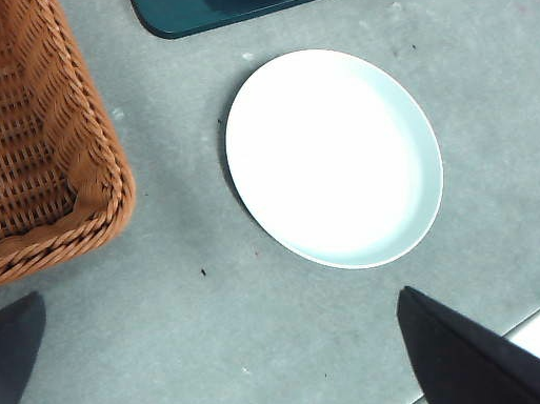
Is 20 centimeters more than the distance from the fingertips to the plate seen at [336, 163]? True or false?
False.
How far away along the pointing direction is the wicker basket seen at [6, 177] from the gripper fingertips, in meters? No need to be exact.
0.20 meters.
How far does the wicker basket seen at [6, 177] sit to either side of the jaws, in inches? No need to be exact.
6 inches left.
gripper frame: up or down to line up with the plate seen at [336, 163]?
Down.
